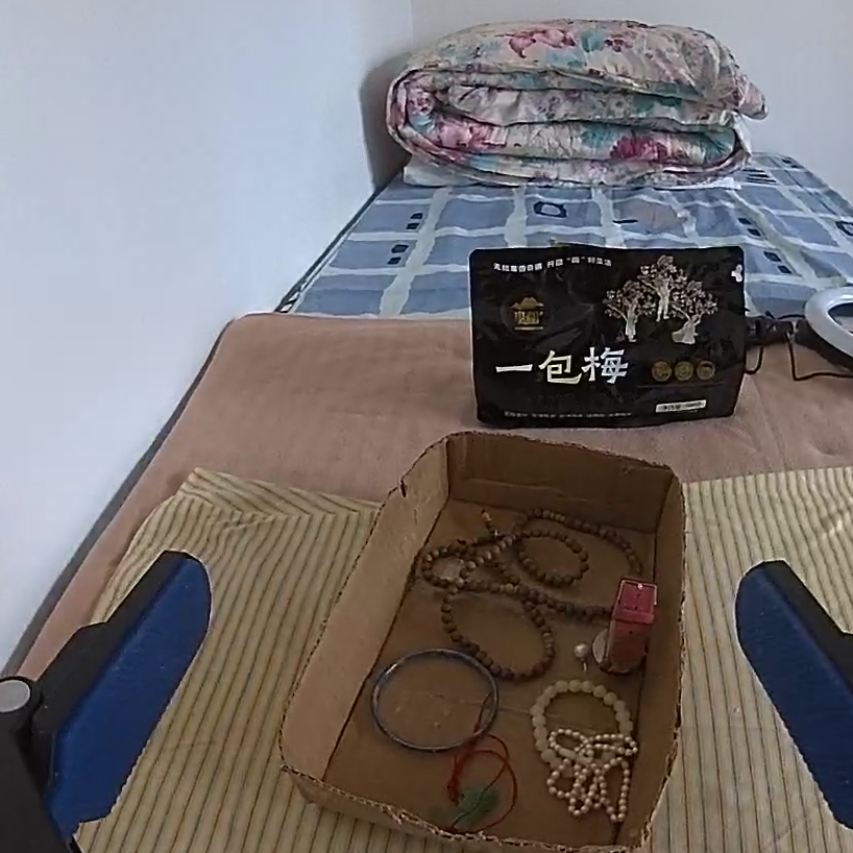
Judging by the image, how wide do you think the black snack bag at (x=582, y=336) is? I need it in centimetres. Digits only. 15.0
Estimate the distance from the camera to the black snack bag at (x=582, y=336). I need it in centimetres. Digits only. 52.9
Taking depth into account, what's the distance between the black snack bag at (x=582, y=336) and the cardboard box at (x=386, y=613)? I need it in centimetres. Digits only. 27.9
